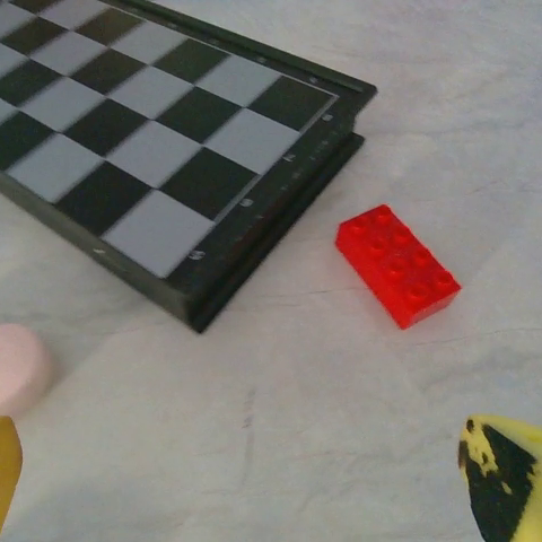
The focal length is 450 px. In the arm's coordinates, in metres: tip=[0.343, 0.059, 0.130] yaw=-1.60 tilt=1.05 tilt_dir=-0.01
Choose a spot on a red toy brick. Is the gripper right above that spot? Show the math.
Red toy brick: pixel (398, 267)
Spot straight below the gripper: (247, 507)
Error right in the image ≈ 0.080 m
Error up in the image ≈ 0.106 m
Image right, in the arm's axes = (cos(yaw), sin(yaw)) = (cos(-1.60), sin(-1.60)) = (-0.029, -1.000)
Image up, in the arm's axes = (-sin(yaw), cos(yaw)) = (1.000, -0.029)
Move = error right * image right + error up * image up = 0.080 * (-0.029, -1.000) + 0.106 * (1.000, -0.029) = (0.104, -0.083) m
Target = tip + move = (0.343, 0.059) + (0.104, -0.083) = (0.447, -0.024) m
Length of the move = sqrt(0.104^2 + (-0.083)^2) = 0.133 m
Lined up (within 0.02 m)? 0.133 >= 0.02, so no
